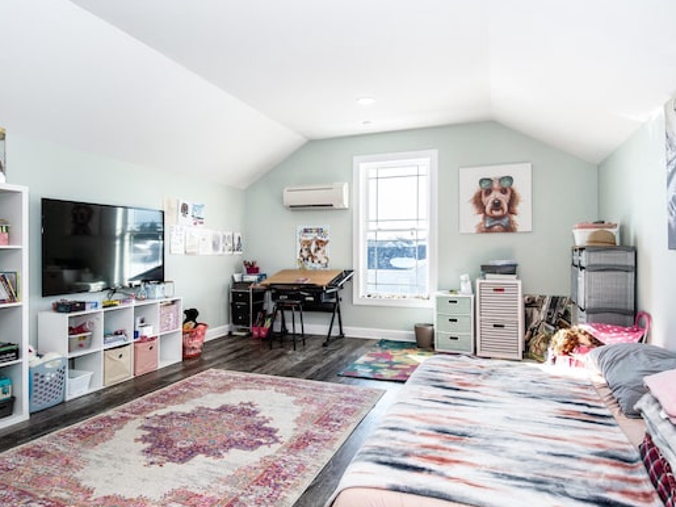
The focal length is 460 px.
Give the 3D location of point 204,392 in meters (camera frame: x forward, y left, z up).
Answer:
(3.72, 1.09, -1.13)

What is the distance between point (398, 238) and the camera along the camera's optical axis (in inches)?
235

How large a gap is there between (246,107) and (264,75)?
2.99 ft

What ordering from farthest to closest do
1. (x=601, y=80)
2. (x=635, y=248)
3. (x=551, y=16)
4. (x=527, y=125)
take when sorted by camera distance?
(x=527, y=125) → (x=635, y=248) → (x=601, y=80) → (x=551, y=16)

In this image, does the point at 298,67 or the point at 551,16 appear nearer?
the point at 551,16

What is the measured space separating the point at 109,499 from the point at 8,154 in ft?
8.91

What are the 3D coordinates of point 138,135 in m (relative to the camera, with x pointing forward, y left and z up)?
(4.22, 1.88, 1.11)

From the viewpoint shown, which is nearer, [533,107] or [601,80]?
[601,80]

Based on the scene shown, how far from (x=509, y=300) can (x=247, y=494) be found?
3.64m

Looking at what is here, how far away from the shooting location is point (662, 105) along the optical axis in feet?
9.59

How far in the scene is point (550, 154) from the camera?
522 centimetres

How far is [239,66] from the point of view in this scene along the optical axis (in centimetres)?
363

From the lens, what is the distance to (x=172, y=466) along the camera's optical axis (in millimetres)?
2457

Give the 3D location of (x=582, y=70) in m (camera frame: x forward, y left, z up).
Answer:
(2.97, -1.57, 1.18)

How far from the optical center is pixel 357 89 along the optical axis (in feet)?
13.9

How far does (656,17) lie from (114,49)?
3220mm

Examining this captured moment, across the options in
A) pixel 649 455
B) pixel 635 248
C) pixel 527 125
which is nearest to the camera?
pixel 649 455

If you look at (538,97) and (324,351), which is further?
(324,351)

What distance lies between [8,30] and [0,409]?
2.42 m

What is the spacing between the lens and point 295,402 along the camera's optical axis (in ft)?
11.4

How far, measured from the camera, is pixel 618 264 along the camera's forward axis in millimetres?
3716

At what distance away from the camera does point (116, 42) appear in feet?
10.1

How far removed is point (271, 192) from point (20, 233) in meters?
3.63
